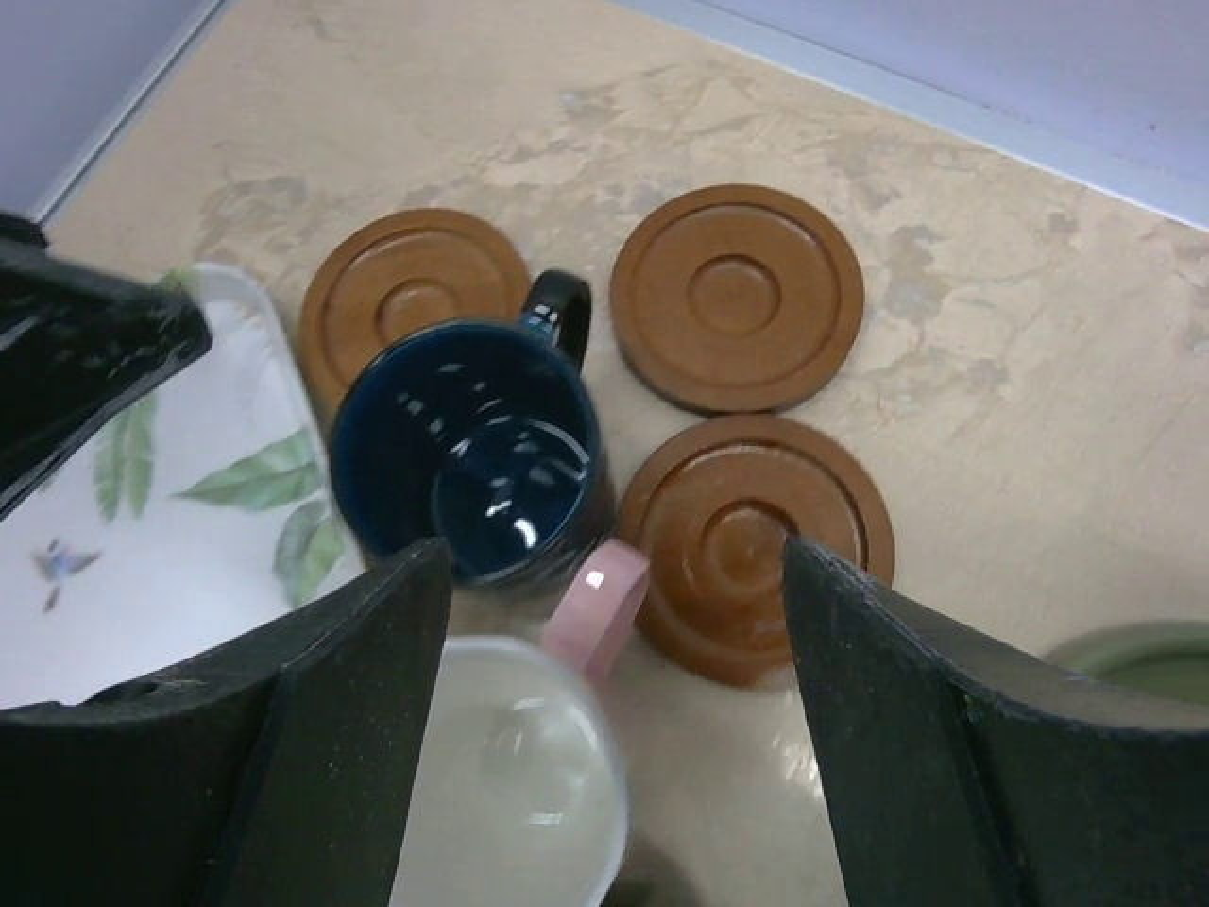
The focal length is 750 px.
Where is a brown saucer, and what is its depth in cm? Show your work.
Position in the image: (711, 509)
Edges: (645, 636), (843, 449)
Span in pixels = √((843 - 645)² + (636 - 449)²) = 272 px
True span ≈ 10.8 cm
Distance = focal length × true span / span in pixels = 750 × 10.8 / 272 = 29.8 cm
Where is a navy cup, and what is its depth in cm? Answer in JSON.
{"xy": [467, 443], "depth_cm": 30.2}
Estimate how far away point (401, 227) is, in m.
0.347
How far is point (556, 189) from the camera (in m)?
0.357
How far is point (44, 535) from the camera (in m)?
0.328
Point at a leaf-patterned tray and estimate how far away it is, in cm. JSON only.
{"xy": [186, 528], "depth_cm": 32.3}
